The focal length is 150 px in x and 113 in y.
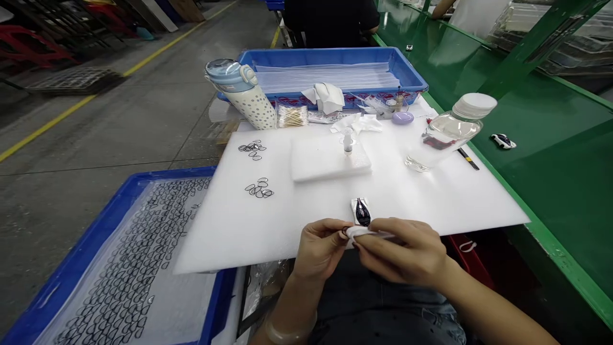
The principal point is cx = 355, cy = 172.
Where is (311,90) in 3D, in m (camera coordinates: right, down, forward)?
(-0.112, -0.273, 0.383)

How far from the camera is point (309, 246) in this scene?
0.640 ft

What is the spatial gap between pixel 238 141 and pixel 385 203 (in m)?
0.392

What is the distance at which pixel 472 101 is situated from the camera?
17.8 cm

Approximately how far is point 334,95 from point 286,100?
0.430ft

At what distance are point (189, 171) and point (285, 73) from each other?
0.574 m

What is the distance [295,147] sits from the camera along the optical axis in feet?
1.019

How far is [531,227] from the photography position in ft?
0.997

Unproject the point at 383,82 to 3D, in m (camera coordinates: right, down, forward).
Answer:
(0.100, -0.429, 0.551)

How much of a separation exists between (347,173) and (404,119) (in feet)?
0.862

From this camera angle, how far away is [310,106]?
0.445m

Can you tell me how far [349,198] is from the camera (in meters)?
0.292

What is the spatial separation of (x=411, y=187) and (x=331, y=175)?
0.164 metres

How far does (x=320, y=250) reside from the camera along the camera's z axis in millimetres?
183

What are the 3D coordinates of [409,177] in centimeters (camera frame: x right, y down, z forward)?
(11.4, 1.5, 32.1)

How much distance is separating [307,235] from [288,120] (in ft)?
1.215

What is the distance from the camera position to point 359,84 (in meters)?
0.546

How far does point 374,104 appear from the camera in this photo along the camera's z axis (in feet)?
1.338
